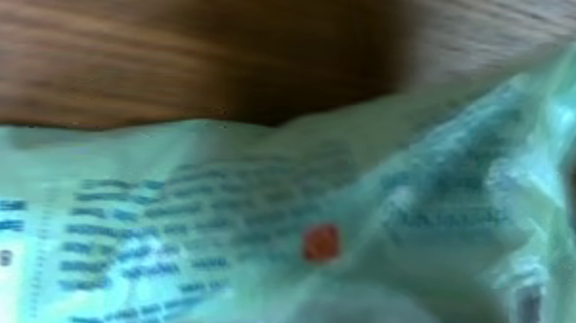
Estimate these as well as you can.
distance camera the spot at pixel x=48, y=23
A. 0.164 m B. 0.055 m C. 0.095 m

C. 0.095 m

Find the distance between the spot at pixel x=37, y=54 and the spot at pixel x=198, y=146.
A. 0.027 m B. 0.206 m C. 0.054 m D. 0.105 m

A. 0.027 m

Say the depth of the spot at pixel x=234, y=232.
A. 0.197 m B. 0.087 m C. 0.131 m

B. 0.087 m

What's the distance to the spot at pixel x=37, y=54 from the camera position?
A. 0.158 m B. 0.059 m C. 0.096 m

C. 0.096 m

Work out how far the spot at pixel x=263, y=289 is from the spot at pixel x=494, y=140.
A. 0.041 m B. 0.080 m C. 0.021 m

A. 0.041 m

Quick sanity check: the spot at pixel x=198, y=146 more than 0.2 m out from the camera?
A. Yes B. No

B. No

